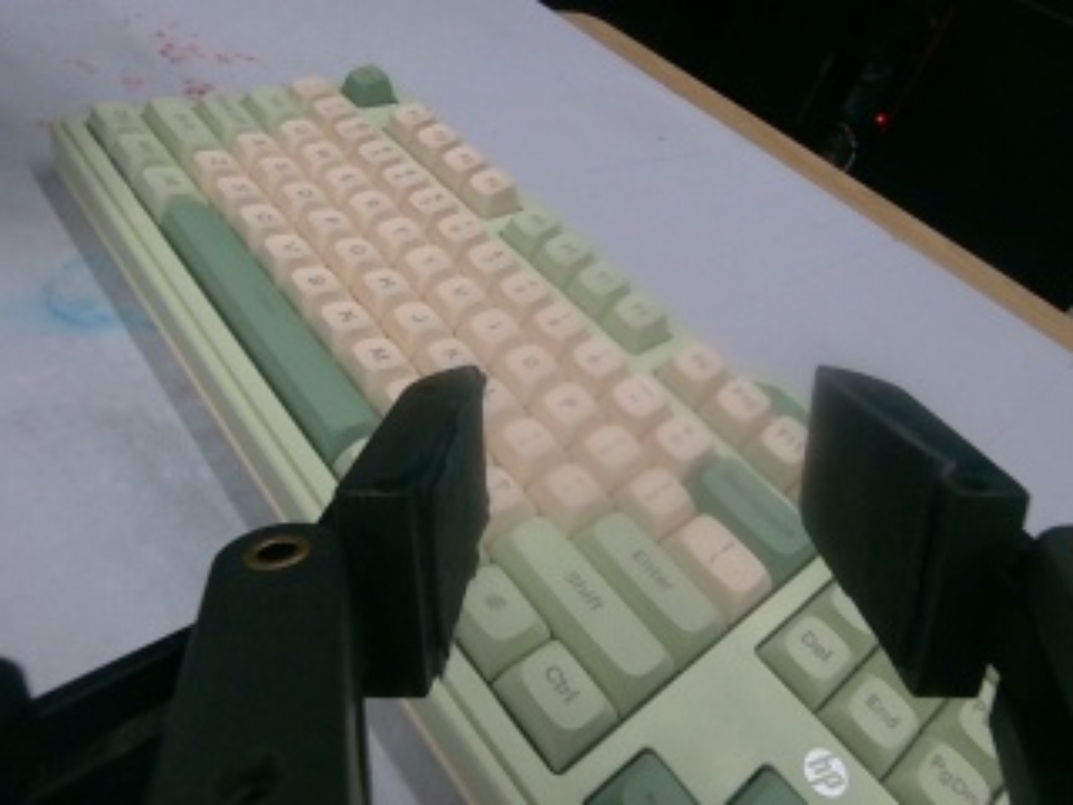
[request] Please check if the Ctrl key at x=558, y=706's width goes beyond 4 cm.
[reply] No.
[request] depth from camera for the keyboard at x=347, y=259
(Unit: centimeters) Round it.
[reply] 24 cm.
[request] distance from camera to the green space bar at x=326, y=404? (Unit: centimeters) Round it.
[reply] 19 cm.
